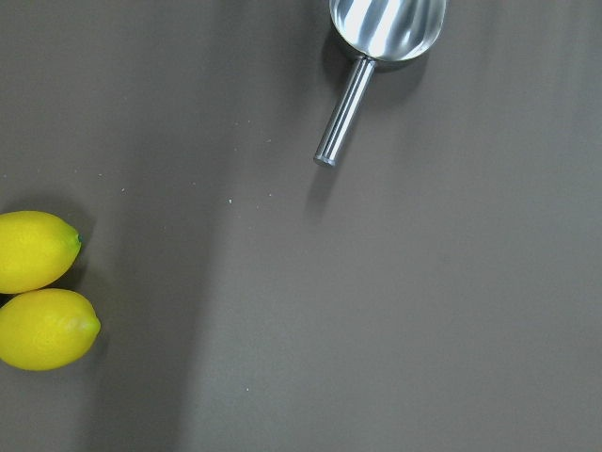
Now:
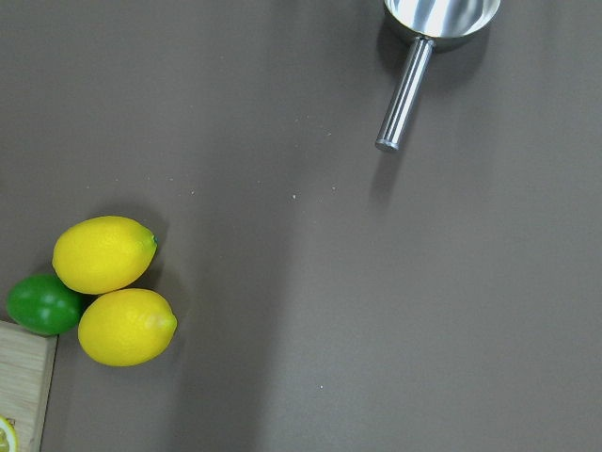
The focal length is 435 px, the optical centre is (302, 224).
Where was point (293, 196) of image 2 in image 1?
[229, 200]
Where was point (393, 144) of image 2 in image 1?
[330, 161]
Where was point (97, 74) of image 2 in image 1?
[20, 53]
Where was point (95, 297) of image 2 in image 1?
[10, 296]
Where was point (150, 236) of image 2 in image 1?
[74, 235]
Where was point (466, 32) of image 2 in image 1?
[406, 55]
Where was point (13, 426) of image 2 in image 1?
out of view
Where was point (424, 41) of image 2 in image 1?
[367, 61]
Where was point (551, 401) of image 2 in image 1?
[458, 404]
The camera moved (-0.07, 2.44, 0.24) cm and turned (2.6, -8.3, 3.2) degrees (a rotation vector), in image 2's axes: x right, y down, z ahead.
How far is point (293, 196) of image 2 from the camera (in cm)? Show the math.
In image 1: (229, 200)
Lens distortion: small
With the camera's turn undone = (229, 200) rotated by (-2.6, 8.3, -3.2) degrees = (292, 222)
Parallax in y = 222 - 196 = 26 px
Pixels from centre = 222 - 224 = -2 px
Depth = (focal length * move down - pixels from centre * move ahead) / parallax = (435 * 2.44 - (-2) * 0.24) / 26 = (1061.4 - (-0.48)) / 26 = 1061.88 / 26 = 40.8 cm
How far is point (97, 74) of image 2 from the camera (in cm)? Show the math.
In image 1: (20, 53)
Lens distortion: small
With the camera's turn undone = (20, 53) rotated by (-2.6, 8.3, -3.2) degrees = (98, 100)
Parallax in y = 100 - 74 = 26 px
Pixels from centre = 100 - 224 = -124 px
Depth = (focal length * move down - pixels from centre * move ahead) / parallax = (435 * 2.44 - (-124) * 0.24) / 26 = (1061.4 - (-29.76)) / 26 = 1091.16 / 26 = 42.0 cm
